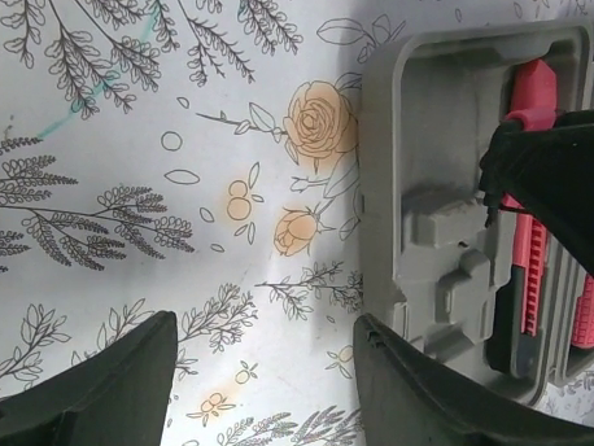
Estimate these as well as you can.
Question: Does the spot at (x=283, y=315) lie farther from the camera than the spot at (x=479, y=192)? Answer yes or no.
Answer: No.

Question: What's the camera depth reading for the floral cloth @ (x=262, y=372) in centimeters? Reply in plain English.
Answer: 18.9 centimetres or so.

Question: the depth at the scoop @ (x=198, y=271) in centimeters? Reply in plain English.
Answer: I can't tell, because I don't see any scoop.

